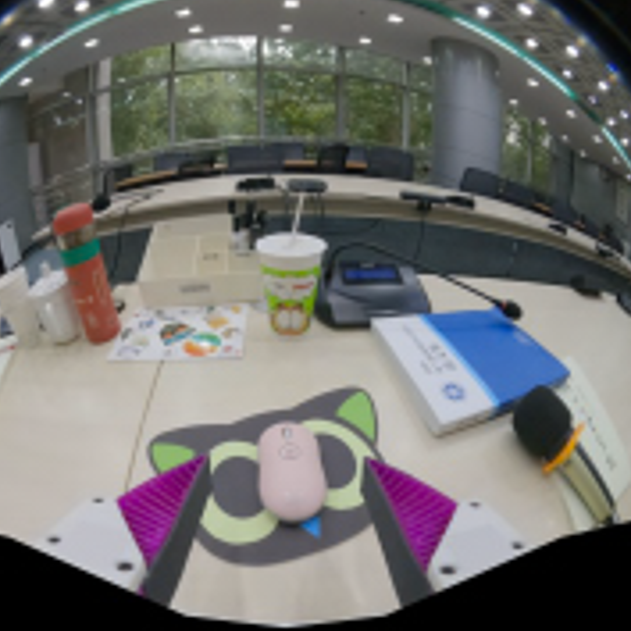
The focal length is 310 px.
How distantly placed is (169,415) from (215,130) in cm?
520.9

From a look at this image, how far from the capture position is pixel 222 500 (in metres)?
0.234

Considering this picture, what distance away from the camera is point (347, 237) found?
198.2 centimetres

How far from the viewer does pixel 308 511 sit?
0.213 metres

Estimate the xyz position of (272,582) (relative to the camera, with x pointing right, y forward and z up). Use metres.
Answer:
(-0.028, 0.173, -0.206)

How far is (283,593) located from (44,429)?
339 millimetres

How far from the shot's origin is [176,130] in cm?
401.5

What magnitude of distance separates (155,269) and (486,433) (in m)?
0.584

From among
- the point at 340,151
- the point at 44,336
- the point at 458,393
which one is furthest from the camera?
the point at 340,151

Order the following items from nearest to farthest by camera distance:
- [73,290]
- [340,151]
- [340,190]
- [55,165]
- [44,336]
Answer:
[73,290], [44,336], [340,190], [340,151], [55,165]

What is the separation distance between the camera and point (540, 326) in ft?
1.796

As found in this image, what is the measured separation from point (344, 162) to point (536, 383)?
8.936 ft

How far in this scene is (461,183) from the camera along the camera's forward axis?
2.998 meters

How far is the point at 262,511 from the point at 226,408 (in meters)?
0.133

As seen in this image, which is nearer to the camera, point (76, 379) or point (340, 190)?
point (76, 379)

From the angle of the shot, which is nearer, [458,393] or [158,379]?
[458,393]

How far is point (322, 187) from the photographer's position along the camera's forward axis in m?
1.481

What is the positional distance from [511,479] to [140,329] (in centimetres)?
56.0

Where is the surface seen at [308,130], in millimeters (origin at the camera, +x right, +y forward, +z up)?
(-44, 4618, 3160)

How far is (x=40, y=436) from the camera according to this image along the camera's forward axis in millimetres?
245

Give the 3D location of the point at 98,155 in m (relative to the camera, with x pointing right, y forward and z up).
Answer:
(-3.466, 3.677, 2.807)

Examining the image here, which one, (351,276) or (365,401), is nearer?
(365,401)

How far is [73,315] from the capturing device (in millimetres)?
396
